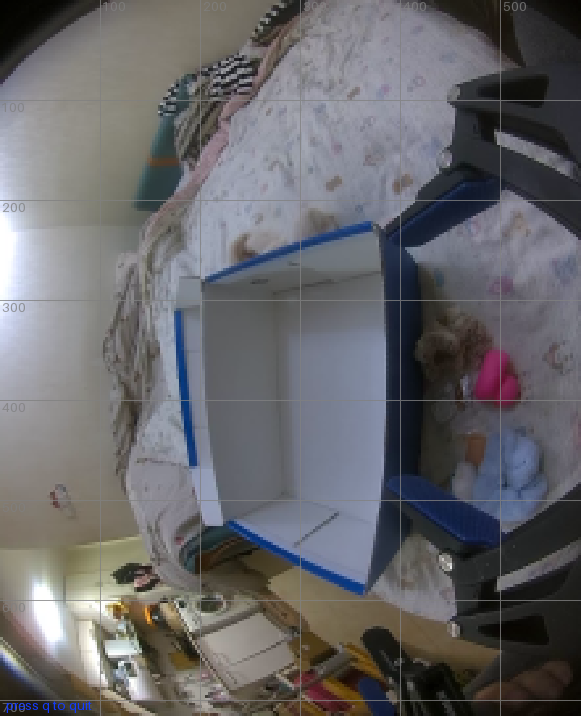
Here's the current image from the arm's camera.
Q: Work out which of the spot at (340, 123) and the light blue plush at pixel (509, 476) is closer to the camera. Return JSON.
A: {"result": "light blue plush at pixel (509, 476)"}
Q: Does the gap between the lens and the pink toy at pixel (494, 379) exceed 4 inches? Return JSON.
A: {"result": true}
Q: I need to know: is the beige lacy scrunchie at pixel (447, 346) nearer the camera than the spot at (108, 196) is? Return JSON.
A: {"result": true}
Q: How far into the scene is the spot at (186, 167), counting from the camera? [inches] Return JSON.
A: {"result_in": 34.9}
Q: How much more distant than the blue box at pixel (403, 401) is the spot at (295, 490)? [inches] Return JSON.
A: {"result_in": 7.5}
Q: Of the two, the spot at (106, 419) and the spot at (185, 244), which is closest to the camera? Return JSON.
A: {"result": "spot at (185, 244)"}
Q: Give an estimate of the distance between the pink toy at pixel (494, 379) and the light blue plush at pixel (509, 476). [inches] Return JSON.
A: {"result_in": 3.4}
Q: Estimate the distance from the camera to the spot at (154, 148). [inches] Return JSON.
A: {"result_in": 32.1}
